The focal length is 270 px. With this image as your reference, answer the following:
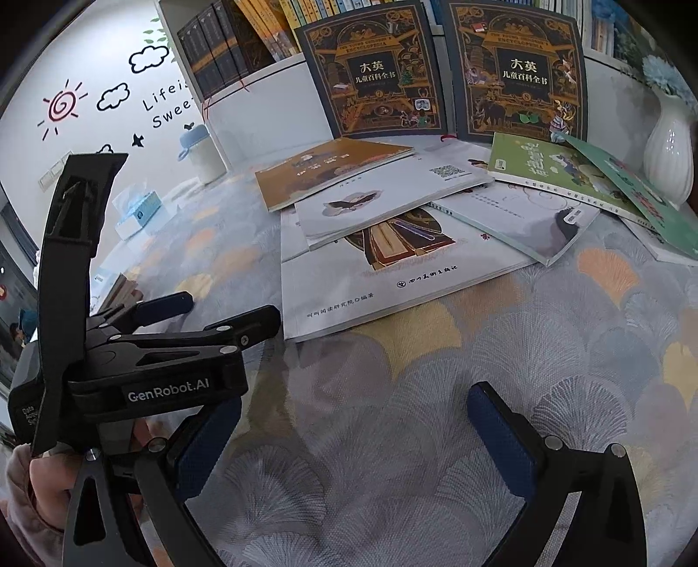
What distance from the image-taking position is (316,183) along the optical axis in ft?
0.801

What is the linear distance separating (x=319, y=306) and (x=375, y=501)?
0.343ft

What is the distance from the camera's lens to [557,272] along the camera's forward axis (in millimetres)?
129

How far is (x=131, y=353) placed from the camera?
79 mm

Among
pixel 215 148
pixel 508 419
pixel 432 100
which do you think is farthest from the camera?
pixel 215 148

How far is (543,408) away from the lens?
0.091m

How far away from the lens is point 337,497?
9.4 cm

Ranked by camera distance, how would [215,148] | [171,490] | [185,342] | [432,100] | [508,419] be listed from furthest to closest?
[215,148], [432,100], [185,342], [508,419], [171,490]

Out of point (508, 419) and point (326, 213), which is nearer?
point (508, 419)

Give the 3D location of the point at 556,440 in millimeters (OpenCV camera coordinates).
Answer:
(68, 43, 62)

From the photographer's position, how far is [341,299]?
15.0 centimetres

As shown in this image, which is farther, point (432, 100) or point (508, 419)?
point (432, 100)

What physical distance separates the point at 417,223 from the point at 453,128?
0.281 m

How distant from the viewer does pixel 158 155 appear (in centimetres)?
114.3

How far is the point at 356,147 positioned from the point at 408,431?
0.346 meters

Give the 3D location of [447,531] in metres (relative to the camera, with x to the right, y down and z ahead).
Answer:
(0.037, 0.086, 0.073)

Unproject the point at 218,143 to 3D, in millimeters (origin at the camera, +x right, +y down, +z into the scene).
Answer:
(-320, -398, 495)

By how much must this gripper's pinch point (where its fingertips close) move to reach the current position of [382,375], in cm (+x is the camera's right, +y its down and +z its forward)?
(1.3, -0.5, -0.5)

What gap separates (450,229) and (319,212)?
0.109 metres

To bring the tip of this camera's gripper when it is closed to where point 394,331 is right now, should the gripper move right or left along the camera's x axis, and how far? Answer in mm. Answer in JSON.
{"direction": "right", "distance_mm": 20}

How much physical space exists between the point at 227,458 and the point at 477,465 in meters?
0.120

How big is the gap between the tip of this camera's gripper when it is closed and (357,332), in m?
0.028

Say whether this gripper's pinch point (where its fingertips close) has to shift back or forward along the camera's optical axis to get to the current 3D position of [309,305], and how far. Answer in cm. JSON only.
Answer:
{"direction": "forward", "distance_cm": 2.4}

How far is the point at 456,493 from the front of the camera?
82 mm

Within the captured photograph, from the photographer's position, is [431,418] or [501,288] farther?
[501,288]

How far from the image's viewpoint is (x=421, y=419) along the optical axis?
10.7cm

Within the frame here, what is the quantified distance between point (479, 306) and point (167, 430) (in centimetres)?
20.4
